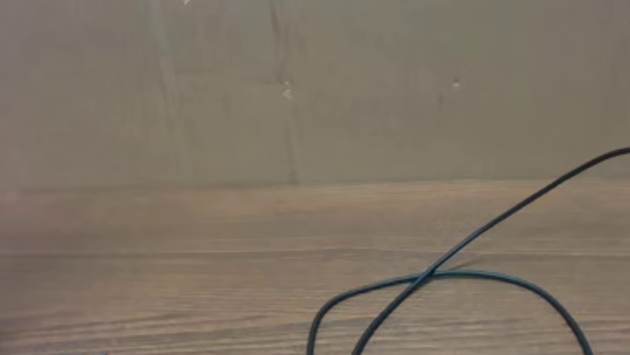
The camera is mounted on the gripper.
The surface at <155, 130> is at a depth of 678 millimeters.
The camera sees the surface at <4, 274> at a depth of 545 millimeters.
The surface at <261, 27> is at a depth of 602 millimeters.
The range from the camera to the surface at <314, 5> is 580 millimeters.
In this photo, of the surface at <322, 204> and the surface at <493, 239>, the one closer to the camera is the surface at <493, 239>.
The camera is separated from the surface at <277, 37> by 602 millimeters.
The straight-line distance between the surface at <493, 239> and the surface at <4, 274> is 469 millimeters.
